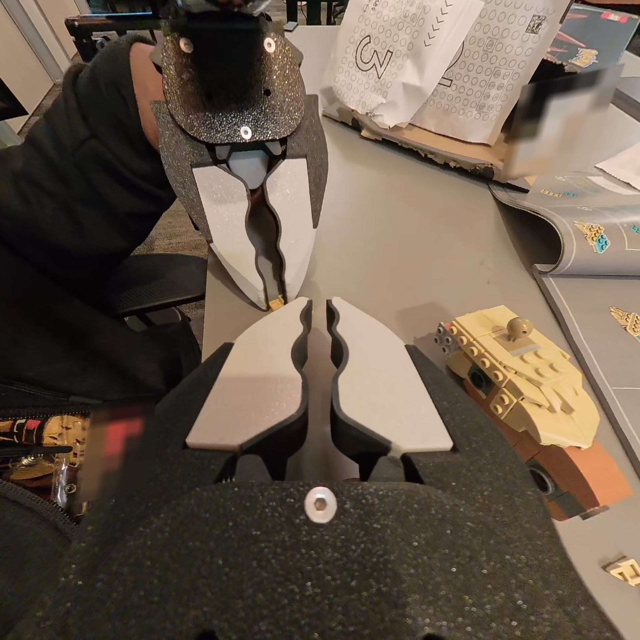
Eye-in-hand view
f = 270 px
Input: Less than 30 cm from the camera: is that where the point at (186,181) is? Return JSON.
Output: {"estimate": true}
Input: Need depth of the point at (575,413) from the camera. (Unit: cm) Return JSON.
Output: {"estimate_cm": 11.7}
Input: Could you tell me how far apart the point at (18,630) and the point at (168,441) really are, in cm? Return JSON.
Output: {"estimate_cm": 3.1}
Input: Estimate the true distance between the point at (494,26) and the point at (422,75). (Unit: cm) Return JSON.
Output: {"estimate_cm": 6.5}
Input: Out of the point at (168,441) and the point at (494,26), which is closer in? Return JSON.
Output: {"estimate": "point at (168,441)"}
Input: Length of the straight line joining the point at (187,173) and the point at (186,181), in cm? Return JSON.
Output: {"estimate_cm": 0.4}
